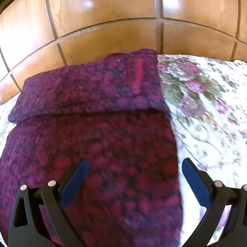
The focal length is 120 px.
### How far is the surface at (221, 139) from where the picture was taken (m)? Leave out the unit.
0.134

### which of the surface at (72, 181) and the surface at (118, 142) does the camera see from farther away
surface at (118, 142)

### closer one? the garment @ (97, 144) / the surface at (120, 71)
garment @ (97, 144)

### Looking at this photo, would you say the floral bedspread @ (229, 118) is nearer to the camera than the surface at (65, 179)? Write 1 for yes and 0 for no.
0

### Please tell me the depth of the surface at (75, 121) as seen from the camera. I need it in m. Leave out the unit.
0.176

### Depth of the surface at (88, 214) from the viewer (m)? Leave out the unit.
0.089

